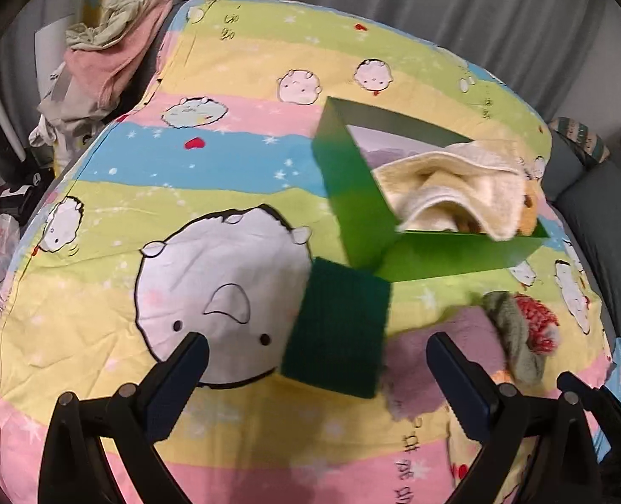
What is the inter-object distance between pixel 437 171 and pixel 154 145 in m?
0.31

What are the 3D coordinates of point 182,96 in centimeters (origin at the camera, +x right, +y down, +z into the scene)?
(-21.4, -25.8, 33.7)

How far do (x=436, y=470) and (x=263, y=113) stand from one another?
1.513ft

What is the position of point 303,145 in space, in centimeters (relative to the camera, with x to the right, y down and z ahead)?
(-1.0, -13.6, 31.3)

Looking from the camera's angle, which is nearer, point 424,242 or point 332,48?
point 424,242

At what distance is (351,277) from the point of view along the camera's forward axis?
0.18 m

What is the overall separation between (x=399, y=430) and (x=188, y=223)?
233mm

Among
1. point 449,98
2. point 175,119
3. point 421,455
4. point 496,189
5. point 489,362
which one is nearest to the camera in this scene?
point 421,455

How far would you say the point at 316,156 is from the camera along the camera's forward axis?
29.4 cm

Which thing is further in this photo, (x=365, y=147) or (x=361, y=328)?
(x=365, y=147)

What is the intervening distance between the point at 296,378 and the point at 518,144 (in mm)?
726

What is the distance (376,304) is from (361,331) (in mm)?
24

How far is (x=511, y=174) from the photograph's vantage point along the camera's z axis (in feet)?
0.56

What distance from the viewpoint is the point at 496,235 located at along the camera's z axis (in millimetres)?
165

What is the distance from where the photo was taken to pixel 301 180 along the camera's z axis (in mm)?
271

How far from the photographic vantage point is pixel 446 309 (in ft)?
0.70

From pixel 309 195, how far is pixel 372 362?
17.0 cm

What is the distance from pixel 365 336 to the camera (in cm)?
15.9

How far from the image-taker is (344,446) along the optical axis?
0.438ft

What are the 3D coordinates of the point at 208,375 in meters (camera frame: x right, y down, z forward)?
(-0.067, 0.079, 0.145)

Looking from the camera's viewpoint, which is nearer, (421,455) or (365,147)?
(421,455)

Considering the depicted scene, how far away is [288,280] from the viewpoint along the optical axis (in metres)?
0.20

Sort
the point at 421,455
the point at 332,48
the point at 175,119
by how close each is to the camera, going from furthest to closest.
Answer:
the point at 332,48 > the point at 175,119 > the point at 421,455
